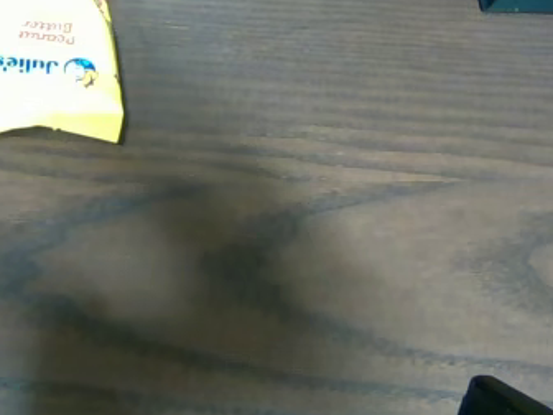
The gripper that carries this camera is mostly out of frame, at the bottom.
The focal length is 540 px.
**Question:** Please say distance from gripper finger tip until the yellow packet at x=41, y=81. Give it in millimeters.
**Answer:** 154 millimeters

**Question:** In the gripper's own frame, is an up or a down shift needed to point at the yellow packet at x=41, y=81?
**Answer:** up

